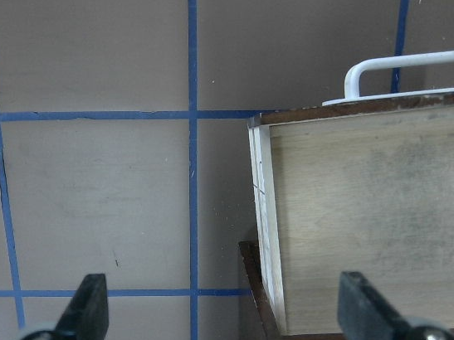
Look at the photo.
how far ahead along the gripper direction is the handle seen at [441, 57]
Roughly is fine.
about 19cm
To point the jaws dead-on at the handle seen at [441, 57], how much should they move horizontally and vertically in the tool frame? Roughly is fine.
right: 19cm, up: 11cm
